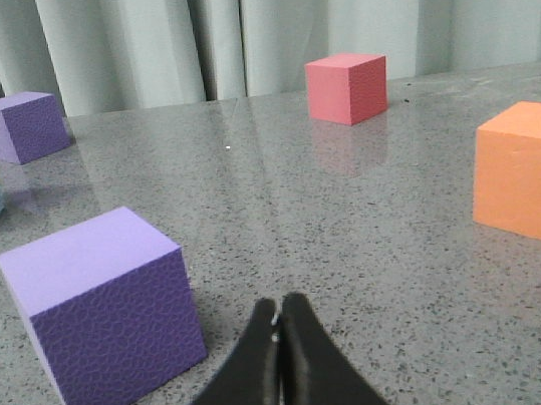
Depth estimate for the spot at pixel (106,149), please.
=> 21.1 inches
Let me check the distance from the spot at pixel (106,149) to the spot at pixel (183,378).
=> 14.5 inches
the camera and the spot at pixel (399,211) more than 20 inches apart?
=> No
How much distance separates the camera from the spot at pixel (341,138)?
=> 18.9 inches
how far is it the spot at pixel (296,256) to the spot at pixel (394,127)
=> 9.6 inches
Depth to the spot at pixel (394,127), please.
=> 19.3 inches
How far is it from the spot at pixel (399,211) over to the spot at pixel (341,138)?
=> 6.3 inches
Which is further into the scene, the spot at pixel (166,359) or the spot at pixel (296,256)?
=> The spot at pixel (296,256)
